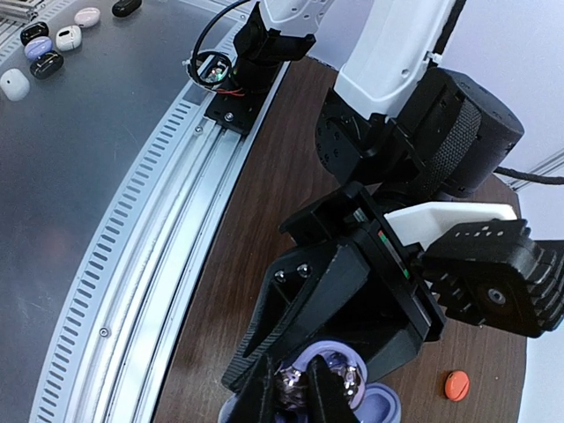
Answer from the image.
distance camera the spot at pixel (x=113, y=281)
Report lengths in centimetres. Roughly 27.7cm.
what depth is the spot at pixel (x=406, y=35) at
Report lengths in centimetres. Roughly 16.1cm.
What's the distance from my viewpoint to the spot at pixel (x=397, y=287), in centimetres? Roughly 13.0cm.
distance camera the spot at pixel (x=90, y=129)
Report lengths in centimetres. Roughly 32.4cm.
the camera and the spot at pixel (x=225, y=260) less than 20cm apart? No.
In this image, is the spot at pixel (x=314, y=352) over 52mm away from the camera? Yes.
